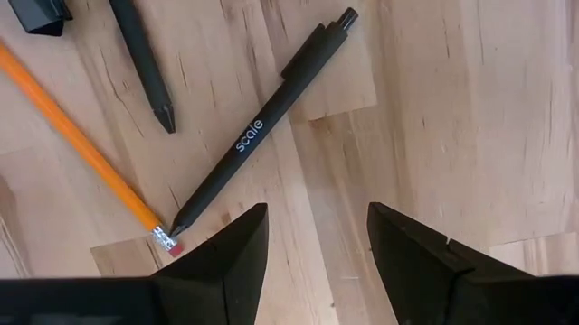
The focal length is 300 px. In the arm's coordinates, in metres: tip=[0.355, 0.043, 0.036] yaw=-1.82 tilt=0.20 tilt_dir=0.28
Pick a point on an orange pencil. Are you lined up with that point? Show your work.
Orange pencil: pixel (31, 88)
Going straight down, the gripper lands at: (324, 184)
Gap right in the image ≈ -0.147 m
Gap up in the image ≈ 0.047 m
Image right, in the arm's axes = (cos(yaw), sin(yaw)) = (cos(-1.82), sin(-1.82)) = (-0.247, -0.969)
Image up, in the arm's axes = (-sin(yaw), cos(yaw)) = (0.969, -0.247)
Move = gap right × image right + gap up × image up = -0.147 × (-0.247, -0.969) + 0.047 × (0.969, -0.247) = (0.082, 0.131) m
Goal = tip + move = (0.355, 0.043) + (0.082, 0.131) = (0.437, 0.174) m
Length of the move = √(0.082² + 0.131²) = 0.155 m
Lined up (within 0.02 m)? 0.155 ≥ 0.02, so no
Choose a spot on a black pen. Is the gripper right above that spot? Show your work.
Black pen: pixel (327, 39)
Going straight down, the gripper lands at: (324, 184)
Gap right in the image ≈ -0.001 m
Gap up in the image ≈ 0.069 m
Image right, in the arm's axes = (cos(yaw), sin(yaw)) = (cos(-1.82), sin(-1.82)) = (-0.247, -0.969)
Image up, in the arm's axes = (-sin(yaw), cos(yaw)) = (0.969, -0.247)
Move = gap right × image right + gap up × image up = -0.001 × (-0.247, -0.969) + 0.069 × (0.969, -0.247) = (0.067, -0.016) m
Goal = tip + move = (0.355, 0.043) + (0.067, -0.016) = (0.422, 0.027) m
Length of the move = √(0.067² + (-0.016)²) = 0.069 m
Lined up (within 0.02 m)? 0.069 ≥ 0.02, so no
